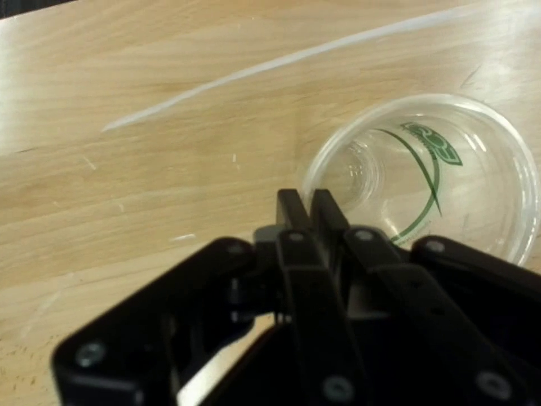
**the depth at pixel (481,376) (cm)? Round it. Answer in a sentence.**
From where the picture was taken, pixel (481,376) is about 7 cm away.

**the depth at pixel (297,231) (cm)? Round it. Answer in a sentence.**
From where the picture was taken, pixel (297,231) is about 13 cm away.

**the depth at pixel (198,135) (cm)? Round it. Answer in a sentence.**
From where the picture was taken, pixel (198,135) is about 26 cm away.

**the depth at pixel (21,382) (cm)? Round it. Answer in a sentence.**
From where the picture was taken, pixel (21,382) is about 29 cm away.

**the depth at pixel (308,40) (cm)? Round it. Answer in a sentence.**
From where the picture was taken, pixel (308,40) is about 25 cm away.

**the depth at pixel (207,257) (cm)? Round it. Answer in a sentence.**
From where the picture was taken, pixel (207,257) is about 11 cm away.

